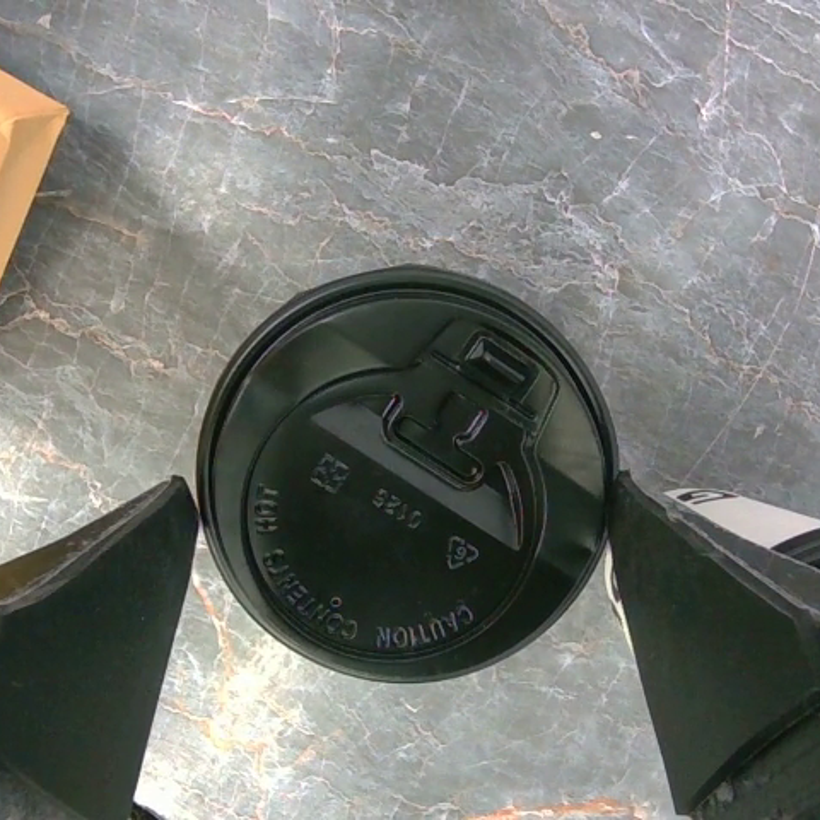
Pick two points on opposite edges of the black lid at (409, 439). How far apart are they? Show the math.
Physical size ≈ 8.4 cm
Edge pixels: (372, 676), (437, 270)
Size in the image = √((437 - 372)² + (676 - 270)²) = 411 px
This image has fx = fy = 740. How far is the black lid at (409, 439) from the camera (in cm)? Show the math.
Depth = focal length · physical size / size in the image = 740 · 8.4 / 411 = 15.1 cm
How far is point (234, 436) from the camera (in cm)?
14.3
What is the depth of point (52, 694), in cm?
8.9
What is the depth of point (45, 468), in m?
0.265
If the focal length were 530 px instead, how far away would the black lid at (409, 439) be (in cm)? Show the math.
Depth = focal length · physical size / size in the image = 530 · 8.4 / 411 = 10.8 cm
